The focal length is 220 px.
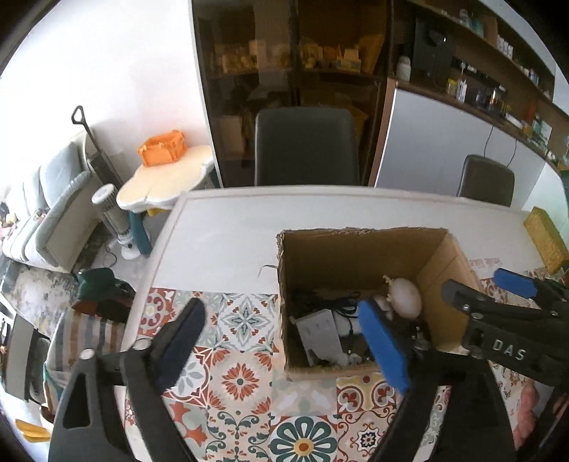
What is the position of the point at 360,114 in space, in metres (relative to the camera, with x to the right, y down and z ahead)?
(0.407, -0.662, 0.946)

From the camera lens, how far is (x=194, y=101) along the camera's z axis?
109.7 centimetres

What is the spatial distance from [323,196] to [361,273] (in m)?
0.269

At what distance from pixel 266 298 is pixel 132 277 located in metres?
1.344

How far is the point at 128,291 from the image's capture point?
0.418 m

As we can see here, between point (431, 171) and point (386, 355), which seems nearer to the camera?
point (386, 355)

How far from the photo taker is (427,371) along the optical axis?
5.8 cm

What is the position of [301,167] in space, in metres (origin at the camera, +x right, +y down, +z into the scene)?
(0.071, -0.280, 0.789)

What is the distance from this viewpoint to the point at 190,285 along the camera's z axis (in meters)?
0.373

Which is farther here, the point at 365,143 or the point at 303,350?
the point at 365,143

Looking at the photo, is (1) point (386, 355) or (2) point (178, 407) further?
(2) point (178, 407)

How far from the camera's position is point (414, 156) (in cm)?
87.5

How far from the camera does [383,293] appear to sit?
0.335 meters

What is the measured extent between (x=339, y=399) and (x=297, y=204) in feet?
1.339

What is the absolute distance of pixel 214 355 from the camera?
292 mm

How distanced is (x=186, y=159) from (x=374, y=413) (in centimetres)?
144.5

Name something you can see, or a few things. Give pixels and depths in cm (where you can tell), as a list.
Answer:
- patterned mat (242,384): 26.4 cm
- woven basket (543,238)
- orange crate (162,148): 111.0 cm
- white tabletop (221,242): 43.9 cm
- open cardboard box (355,256): 27.2 cm
- pink round toy (405,297): 28.0 cm

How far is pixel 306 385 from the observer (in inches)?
10.27
